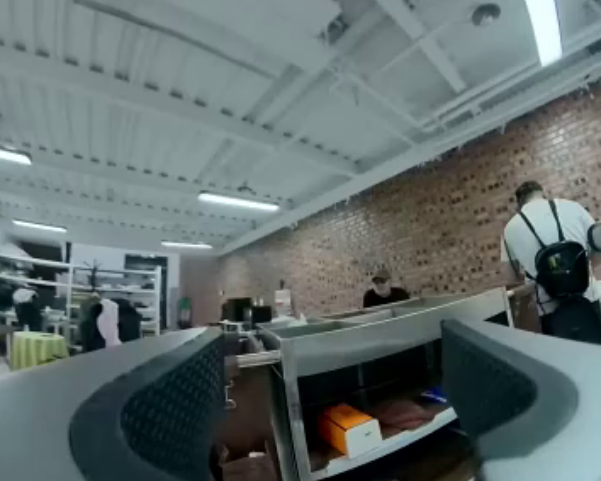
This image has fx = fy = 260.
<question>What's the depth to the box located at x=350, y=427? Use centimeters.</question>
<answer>52 centimeters from the camera.</answer>
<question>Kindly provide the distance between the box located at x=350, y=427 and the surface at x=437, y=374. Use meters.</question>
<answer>That's roughly 0.62 meters.</answer>
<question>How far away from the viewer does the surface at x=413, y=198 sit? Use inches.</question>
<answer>Somewhere near 110 inches.</answer>
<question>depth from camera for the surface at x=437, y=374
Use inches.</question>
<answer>Estimated at 37 inches.</answer>
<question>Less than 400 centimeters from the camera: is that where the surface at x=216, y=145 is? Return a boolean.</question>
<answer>true</answer>
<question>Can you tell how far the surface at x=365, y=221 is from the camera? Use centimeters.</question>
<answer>Maybe 338 centimeters.</answer>
